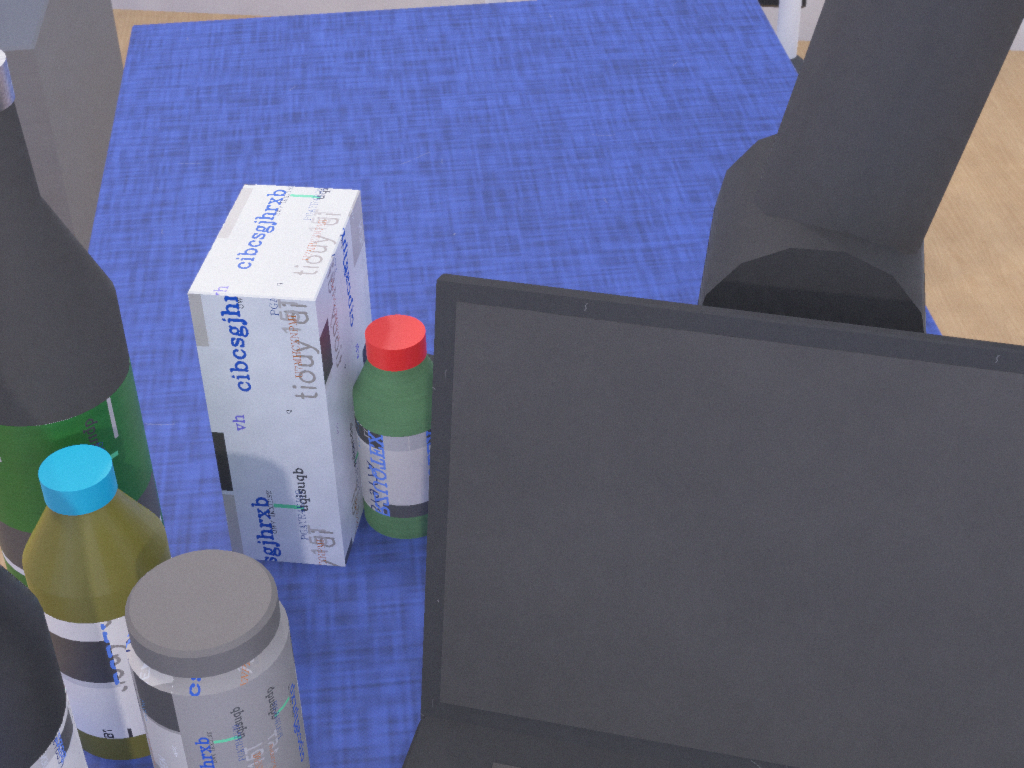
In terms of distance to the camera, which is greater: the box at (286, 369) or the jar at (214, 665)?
The box.
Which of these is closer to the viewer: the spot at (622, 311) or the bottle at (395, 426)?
The spot at (622, 311).
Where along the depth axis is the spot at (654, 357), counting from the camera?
63.9 centimeters.
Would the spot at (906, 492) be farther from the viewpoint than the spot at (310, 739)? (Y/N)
N.
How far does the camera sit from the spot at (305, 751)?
67.0 centimeters.
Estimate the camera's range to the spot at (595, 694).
69.9 centimeters.
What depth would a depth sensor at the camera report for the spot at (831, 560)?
65.0 centimeters.
